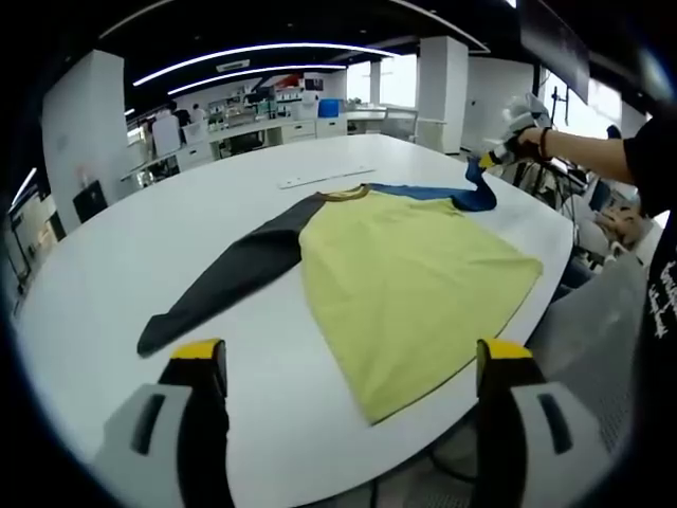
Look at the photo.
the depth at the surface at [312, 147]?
93.2 centimeters
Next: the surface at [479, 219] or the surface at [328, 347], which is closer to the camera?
the surface at [328, 347]
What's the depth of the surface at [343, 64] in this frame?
530.4 centimeters
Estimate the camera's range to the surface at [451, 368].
18.9 centimeters
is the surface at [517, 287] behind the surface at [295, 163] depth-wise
no
